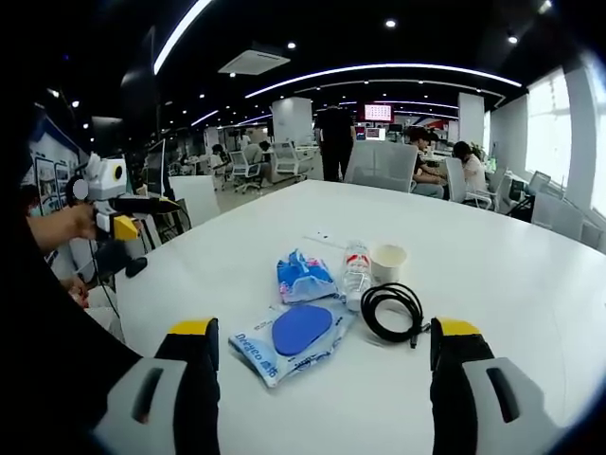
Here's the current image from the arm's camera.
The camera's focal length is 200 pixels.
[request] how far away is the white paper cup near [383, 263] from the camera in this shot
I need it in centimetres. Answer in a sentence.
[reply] Measured from the camera, the white paper cup near [383, 263] is 39.0 cm away.
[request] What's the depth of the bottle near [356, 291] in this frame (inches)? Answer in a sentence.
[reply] The bottle near [356, 291] lies at roughly 13.7 in from the camera.
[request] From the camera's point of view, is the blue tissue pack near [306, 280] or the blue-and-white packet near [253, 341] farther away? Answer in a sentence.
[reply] Between the blue-and-white packet near [253, 341] and the blue tissue pack near [306, 280], the object deeper in the scene is the blue tissue pack.
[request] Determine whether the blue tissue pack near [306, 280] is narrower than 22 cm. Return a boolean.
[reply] true
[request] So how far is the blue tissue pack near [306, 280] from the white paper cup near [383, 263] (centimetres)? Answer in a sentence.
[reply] The white paper cup near [383, 263] lies at a distance from the blue tissue pack near [306, 280] of about 16.1 cm.
